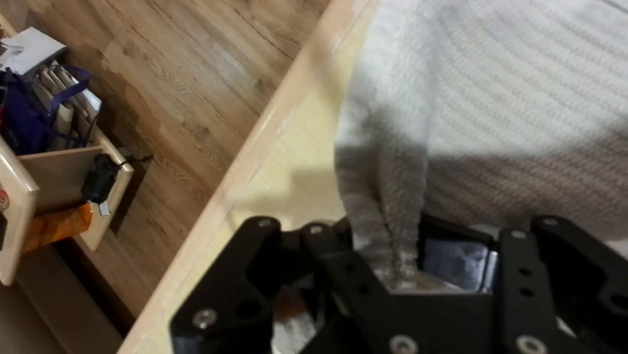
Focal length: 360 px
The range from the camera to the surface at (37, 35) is 157cm.
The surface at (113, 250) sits 169cm from the camera.
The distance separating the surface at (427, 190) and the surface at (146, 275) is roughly 171cm.
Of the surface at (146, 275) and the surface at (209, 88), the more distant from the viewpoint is the surface at (146, 275).
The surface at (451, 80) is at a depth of 16cm.
